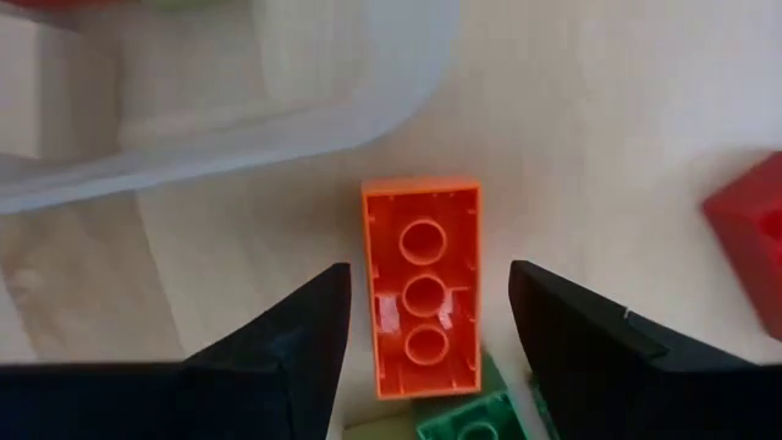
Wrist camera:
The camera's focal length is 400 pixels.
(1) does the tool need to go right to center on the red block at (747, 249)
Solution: yep
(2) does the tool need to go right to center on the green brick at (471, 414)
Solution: yep
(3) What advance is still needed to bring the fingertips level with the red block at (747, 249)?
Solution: 2.2 cm
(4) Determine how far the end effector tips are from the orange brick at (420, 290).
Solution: 0.6 cm
